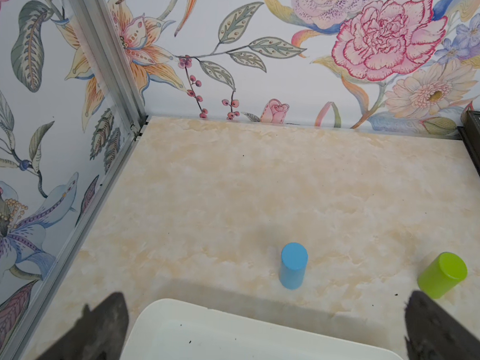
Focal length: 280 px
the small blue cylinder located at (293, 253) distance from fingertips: 22.6 cm
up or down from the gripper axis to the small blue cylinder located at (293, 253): down
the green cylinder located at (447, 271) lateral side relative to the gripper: right
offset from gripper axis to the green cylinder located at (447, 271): 19.0 cm right; 15.7 cm down
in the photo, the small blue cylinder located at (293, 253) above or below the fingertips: above
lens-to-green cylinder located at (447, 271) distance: 30.1 cm
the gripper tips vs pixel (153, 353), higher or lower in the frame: higher
